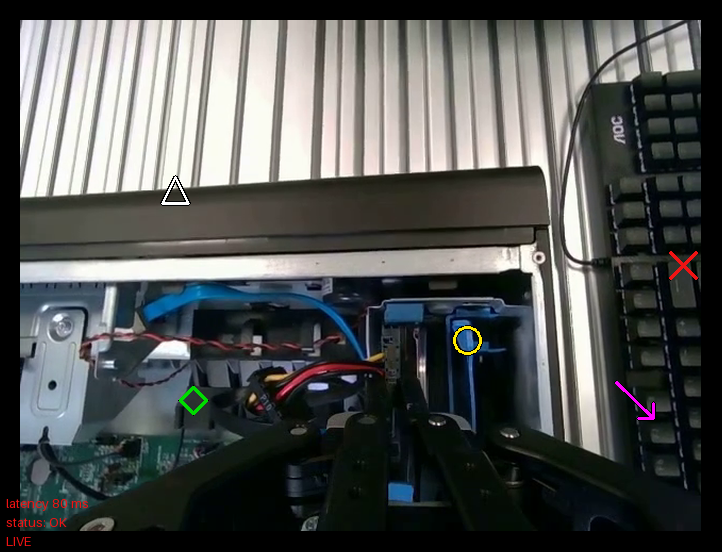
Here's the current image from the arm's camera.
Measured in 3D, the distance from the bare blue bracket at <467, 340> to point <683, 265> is 0.196 m.
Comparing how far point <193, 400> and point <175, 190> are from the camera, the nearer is point <175, 190>.
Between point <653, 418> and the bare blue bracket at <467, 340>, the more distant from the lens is point <653, 418>.
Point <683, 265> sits 0.280 m from the camera.
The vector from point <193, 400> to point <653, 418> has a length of 0.294 m.
